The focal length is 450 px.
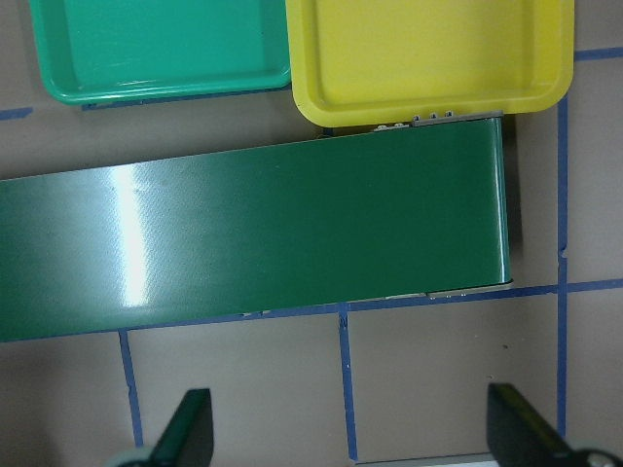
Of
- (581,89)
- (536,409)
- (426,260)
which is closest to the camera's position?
(426,260)

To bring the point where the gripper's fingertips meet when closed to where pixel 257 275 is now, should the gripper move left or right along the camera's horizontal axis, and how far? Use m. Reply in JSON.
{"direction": "left", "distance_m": 0.064}

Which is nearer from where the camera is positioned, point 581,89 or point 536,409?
point 581,89

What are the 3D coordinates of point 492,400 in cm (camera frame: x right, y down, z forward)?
(5.6, 5.2, 14.1)

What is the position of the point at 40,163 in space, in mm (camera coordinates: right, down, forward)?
(-287, -73, 475)

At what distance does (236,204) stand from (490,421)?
308 millimetres

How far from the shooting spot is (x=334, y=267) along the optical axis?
0.417 meters

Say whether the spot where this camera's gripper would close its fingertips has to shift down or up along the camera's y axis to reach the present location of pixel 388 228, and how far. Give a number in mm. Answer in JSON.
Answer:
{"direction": "up", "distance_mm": 63}

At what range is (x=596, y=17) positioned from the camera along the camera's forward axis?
443mm

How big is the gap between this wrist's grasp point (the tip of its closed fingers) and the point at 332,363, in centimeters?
36.1

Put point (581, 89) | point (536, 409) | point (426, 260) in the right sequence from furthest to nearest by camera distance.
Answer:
point (536, 409)
point (581, 89)
point (426, 260)

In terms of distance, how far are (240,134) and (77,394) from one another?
35.3 centimetres

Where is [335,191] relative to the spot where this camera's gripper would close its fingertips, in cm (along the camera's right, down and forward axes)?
(0.8, -9.6, 24.7)

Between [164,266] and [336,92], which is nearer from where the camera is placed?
[164,266]

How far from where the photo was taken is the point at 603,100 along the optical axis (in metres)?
0.457

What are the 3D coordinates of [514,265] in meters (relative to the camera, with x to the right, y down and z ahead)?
(0.216, 0.034, 0.488)

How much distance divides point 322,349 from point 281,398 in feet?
0.248

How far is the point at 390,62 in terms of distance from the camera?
453 millimetres

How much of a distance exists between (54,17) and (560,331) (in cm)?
61.7

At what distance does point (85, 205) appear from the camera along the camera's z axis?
0.413 m

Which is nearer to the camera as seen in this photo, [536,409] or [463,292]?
[463,292]

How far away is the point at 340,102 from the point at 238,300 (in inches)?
8.71

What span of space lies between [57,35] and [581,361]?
650mm

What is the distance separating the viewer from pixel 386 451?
52.9 centimetres

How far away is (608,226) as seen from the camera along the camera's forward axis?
1.573 ft

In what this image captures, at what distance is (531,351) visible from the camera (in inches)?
19.89

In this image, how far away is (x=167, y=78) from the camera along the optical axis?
0.456m
